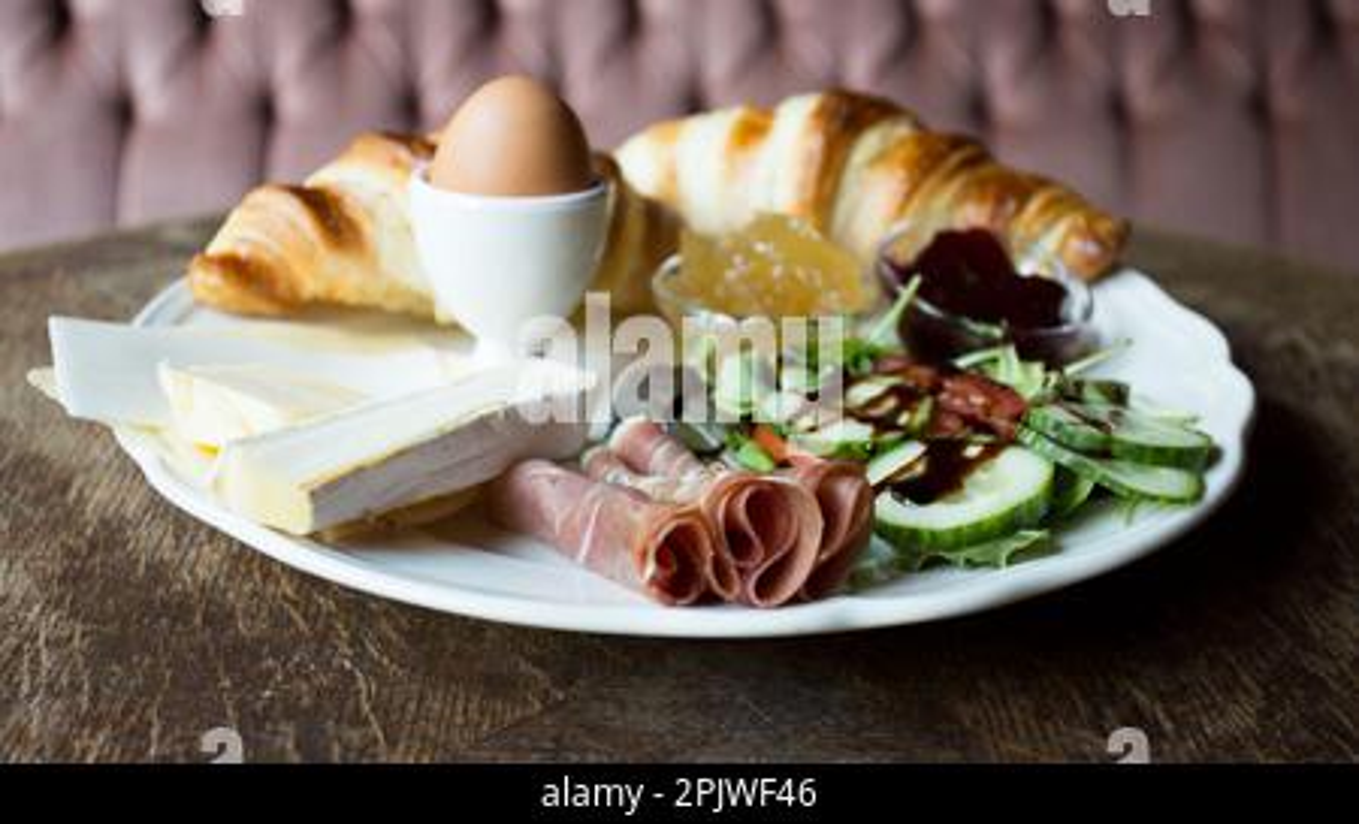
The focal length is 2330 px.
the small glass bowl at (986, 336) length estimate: 6.2 centimeters.
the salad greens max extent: 12.3 centimeters.
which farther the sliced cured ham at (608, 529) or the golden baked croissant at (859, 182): The golden baked croissant.
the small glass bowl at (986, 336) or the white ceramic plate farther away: The small glass bowl.
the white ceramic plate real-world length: 23.1 centimeters.
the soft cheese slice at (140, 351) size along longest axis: 9.8 centimeters.
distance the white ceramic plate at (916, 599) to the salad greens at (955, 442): 7.3 centimeters.
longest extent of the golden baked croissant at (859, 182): 16.3 centimeters.
